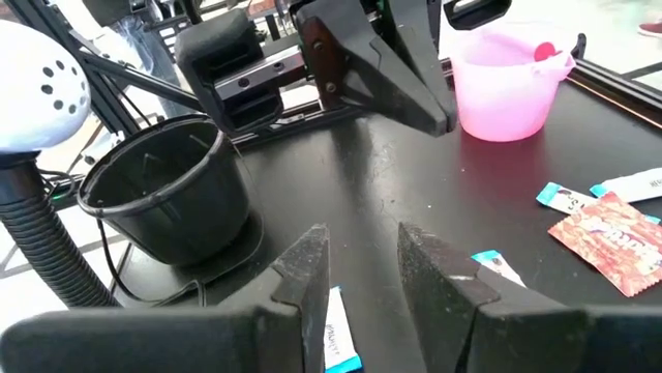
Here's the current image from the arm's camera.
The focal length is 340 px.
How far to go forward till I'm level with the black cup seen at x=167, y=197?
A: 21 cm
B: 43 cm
A
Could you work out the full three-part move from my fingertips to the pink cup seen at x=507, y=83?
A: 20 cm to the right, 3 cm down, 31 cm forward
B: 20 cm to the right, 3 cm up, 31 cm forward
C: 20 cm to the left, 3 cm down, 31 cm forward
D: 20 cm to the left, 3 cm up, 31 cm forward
B
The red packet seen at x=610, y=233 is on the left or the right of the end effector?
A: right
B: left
A
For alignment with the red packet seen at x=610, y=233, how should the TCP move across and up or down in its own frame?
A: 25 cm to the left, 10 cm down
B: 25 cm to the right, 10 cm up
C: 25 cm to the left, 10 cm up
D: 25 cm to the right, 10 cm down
D
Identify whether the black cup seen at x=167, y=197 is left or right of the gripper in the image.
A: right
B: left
B
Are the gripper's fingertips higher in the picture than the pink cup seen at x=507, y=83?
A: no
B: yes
A
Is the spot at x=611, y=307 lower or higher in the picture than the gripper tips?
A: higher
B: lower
B
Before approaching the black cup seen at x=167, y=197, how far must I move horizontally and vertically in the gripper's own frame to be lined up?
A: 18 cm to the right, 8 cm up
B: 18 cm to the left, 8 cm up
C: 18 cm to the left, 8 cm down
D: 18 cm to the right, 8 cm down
C
